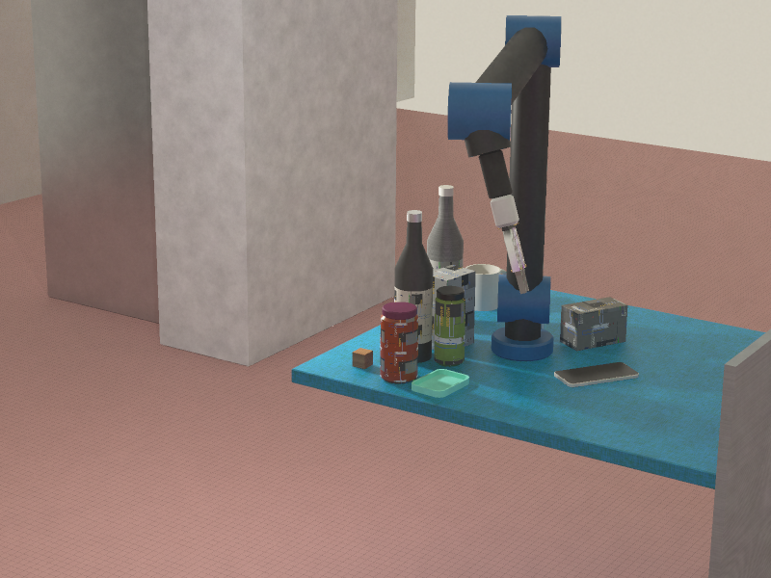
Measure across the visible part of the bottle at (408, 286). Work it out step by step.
Physical span ≈ 7.4 cm
Edges: (394, 286), (432, 286)
Apparent span = 432 − 394 = 38 px
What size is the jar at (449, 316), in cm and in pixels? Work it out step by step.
Physical span ≈ 15.9 cm
Edges: (449, 366), (450, 286)
Apparent span = √((450 − 449)² + (366 − 286)²) = 80 px
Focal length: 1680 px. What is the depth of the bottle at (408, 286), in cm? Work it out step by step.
Distance = focal length × physical span / apparent span = 1680 × 7.4 / 38 = 327.2 cm
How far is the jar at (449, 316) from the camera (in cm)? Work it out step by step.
Distance = focal length × physical span / apparent span = 1680 × 15.9 / 80 = 333.9 cm
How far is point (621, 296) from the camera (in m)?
5.784
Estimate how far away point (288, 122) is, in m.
5.053
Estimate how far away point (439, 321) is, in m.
3.288
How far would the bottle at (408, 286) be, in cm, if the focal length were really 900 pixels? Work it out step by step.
Distance = focal length × physical span / apparent span = 900 × 7.4 / 38 = 175.3 cm
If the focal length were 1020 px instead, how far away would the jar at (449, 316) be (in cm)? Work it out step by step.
Distance = focal length × physical span / apparent span = 1020 × 15.9 / 80 = 202.7 cm
